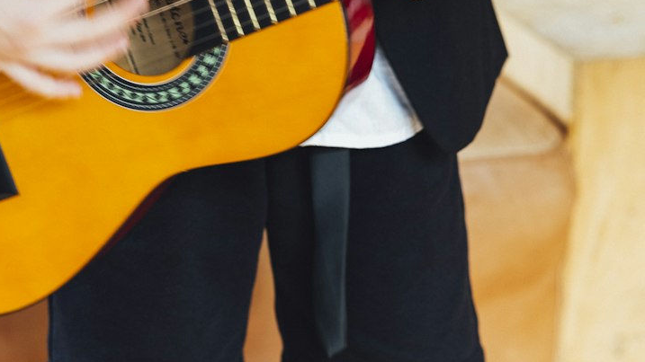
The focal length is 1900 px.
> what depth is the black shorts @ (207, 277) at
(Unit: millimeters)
Approximately 1300 mm.
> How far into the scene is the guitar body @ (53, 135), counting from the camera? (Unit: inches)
Approximately 49.9 in.
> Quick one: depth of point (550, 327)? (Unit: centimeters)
Approximately 170.9 cm.
